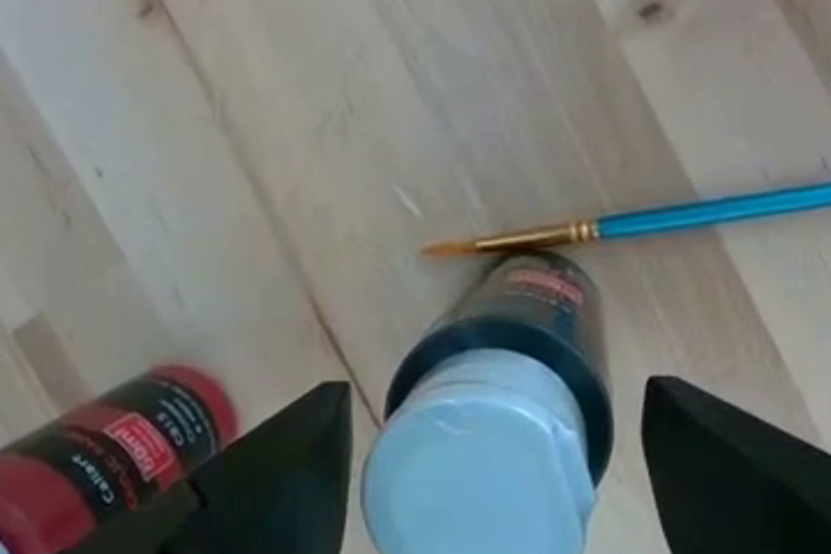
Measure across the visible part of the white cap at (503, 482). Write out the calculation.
True span ≈ 2.6 cm
Opposite edges: (369, 456), (591, 500)
Span in pixels = sqrt((591 - 369)^2 + (500 - 456)^2) = 226 px
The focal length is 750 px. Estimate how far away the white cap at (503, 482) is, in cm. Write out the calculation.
Distance = focal length * true span / span in pixels = 750 * 2.6 / 226 = 8.6 cm
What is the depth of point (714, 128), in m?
0.17
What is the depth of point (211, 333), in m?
0.20
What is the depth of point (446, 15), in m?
0.17
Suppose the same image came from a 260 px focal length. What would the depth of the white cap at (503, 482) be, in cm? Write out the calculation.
Distance = focal length * true span / span in pixels = 260 * 2.6 / 226 = 3.0 cm
